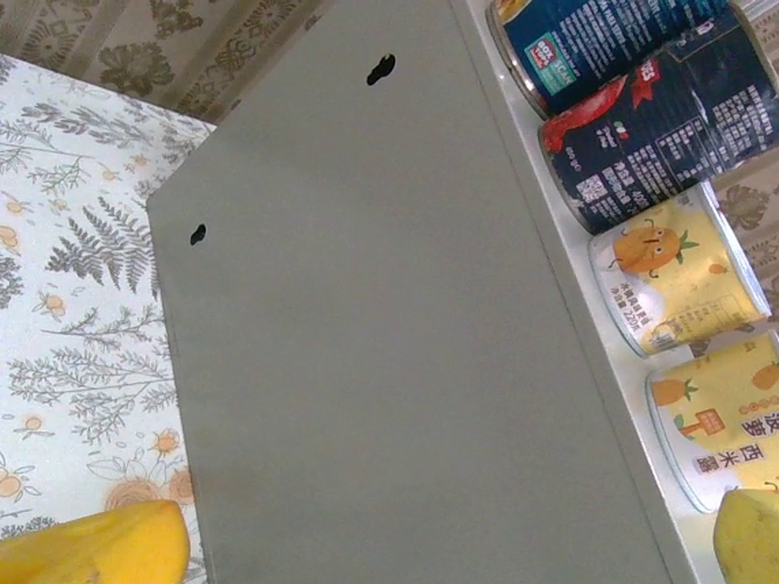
Do you know how wide the tin located at (703,108) is, in m? Roughly is fine. Digits only.
Answer: 0.06
Distance, the tin located at (703,108) to the yellow can located at (737,421), in m? Roughly is fine. Digits only.
Answer: 0.15
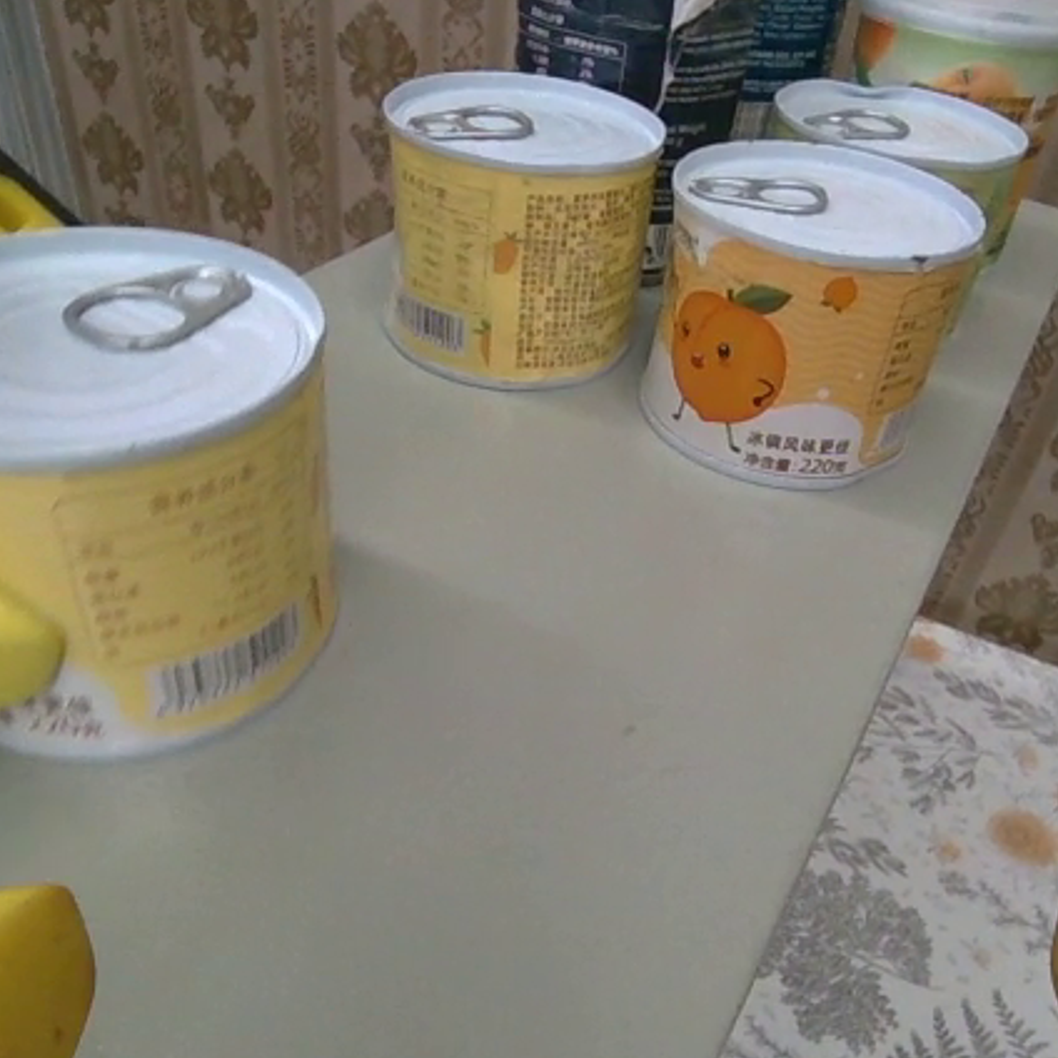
Do you know how wide the peach-labelled can located at (822,258) is, in m? Roughly is fine. Digits only.
Answer: 0.07
Distance, the peach-labelled can located at (822,258) to the tin located at (86,405), in m? Roughly is fine. Digits only.
Answer: 0.15
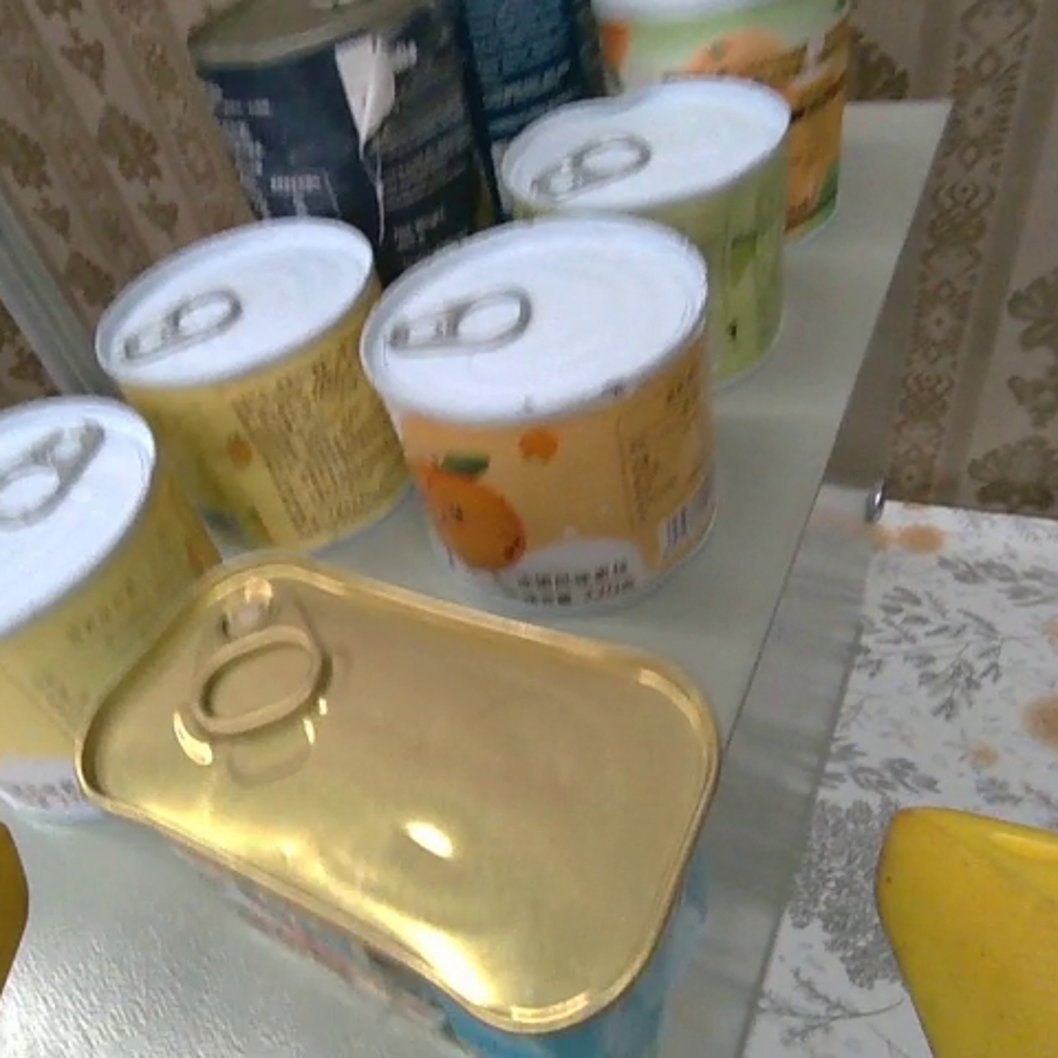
Distance, the peach-labelled can located at (534,358) to the Spam tin located at (450,799), in m? Roughly is fine. Digits only.
Answer: 0.09
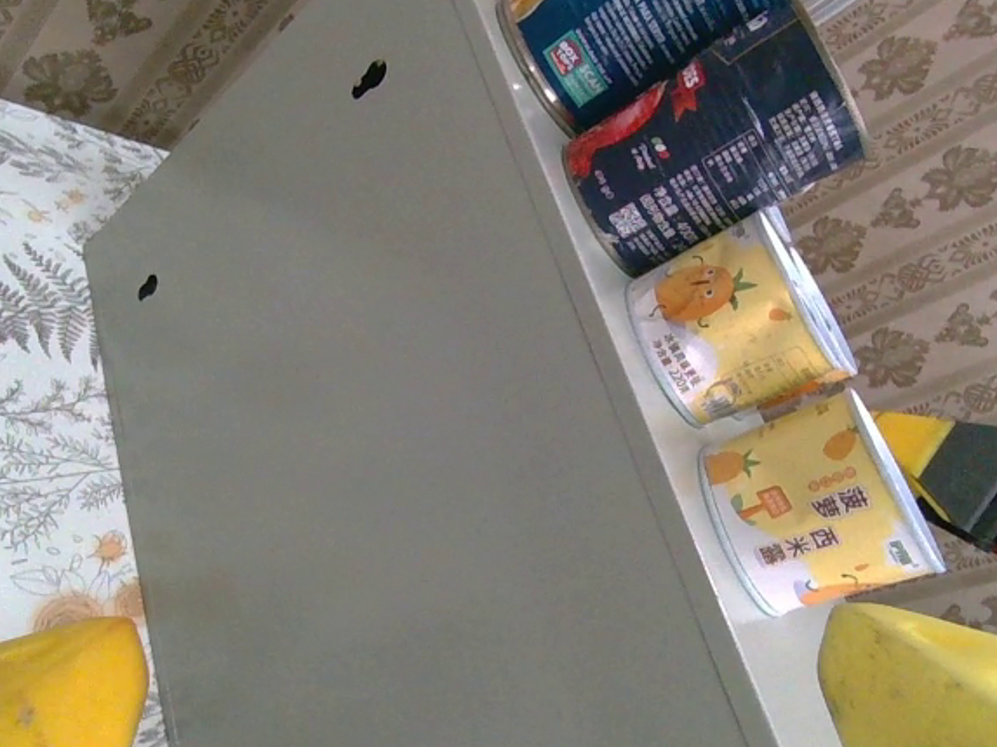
Distance, the yellow can located at (735,326) to the tin located at (759,117), in m? Roughly is fine. Digits only.
Answer: 0.08
